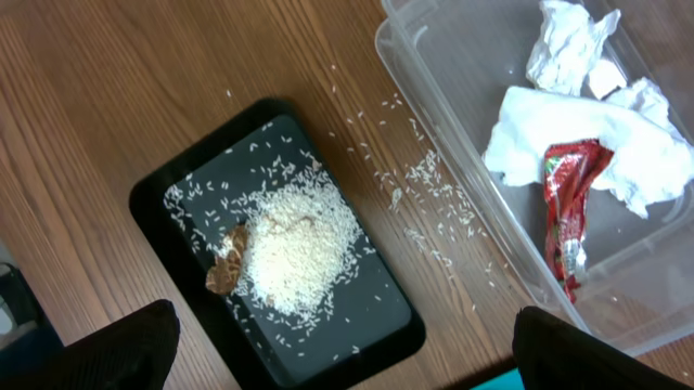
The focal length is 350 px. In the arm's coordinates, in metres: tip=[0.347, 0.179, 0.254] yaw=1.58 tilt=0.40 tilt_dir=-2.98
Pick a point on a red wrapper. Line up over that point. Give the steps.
Red wrapper: at (577, 161)
Where the gripper would land: (363, 214)
Offset right in the picture ≈ 0.182 m
Offset up in the picture ≈ 0.052 m
Picture right, in the arm's axes = (cos(yaw), sin(yaw)) = (cos(1.58), sin(1.58)) = (-0.009, 1.000)
Picture up, in the arm's axes = (-sin(yaw), cos(yaw)) = (-1.000, -0.009)
Move = offset right × picture right + offset up × picture up = 0.182 × (-0.009, 1.000) + 0.052 × (-1.000, -0.009) = (-0.054, 0.182) m
Goal = tip + move = (0.347, 0.179) + (-0.054, 0.182) = (0.293, 0.361) m
Distance to move = √((-0.054)² + 0.182²) = 0.190 m
Already lined up (within 0.02 m)? 0.190 ≥ 0.02, so no
